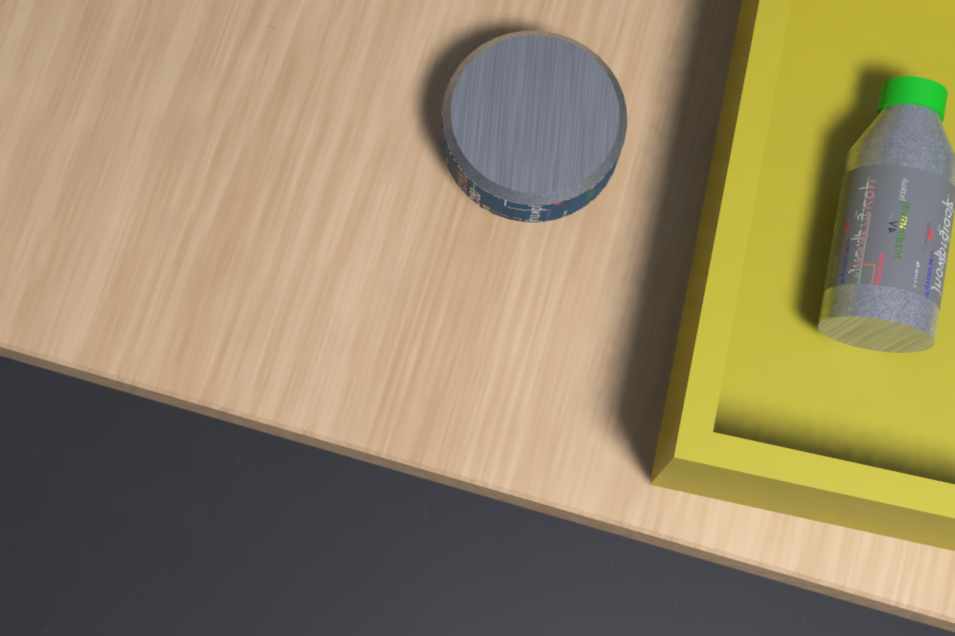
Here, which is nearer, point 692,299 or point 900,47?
point 692,299

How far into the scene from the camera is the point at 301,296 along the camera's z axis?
0.76 metres

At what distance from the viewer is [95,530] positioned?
1442 mm

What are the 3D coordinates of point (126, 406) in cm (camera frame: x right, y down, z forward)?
(-31.3, 7.9, 147.0)

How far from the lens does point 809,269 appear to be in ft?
2.52

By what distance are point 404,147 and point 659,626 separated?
0.77m

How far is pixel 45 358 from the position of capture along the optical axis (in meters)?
0.75

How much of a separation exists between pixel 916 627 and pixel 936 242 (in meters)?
0.80

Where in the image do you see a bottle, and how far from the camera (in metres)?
[893,225], 0.721 metres

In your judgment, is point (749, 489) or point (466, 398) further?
point (466, 398)

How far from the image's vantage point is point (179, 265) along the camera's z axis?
763mm

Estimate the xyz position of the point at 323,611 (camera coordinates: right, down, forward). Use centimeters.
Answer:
(-13.4, 25.5, 143.1)

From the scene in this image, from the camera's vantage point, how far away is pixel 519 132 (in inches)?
29.39

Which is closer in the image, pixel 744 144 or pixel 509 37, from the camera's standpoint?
pixel 744 144

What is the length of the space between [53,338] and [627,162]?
279 mm

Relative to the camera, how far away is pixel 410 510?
1.46 metres

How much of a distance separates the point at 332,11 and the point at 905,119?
275mm

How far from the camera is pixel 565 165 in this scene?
2.439 ft
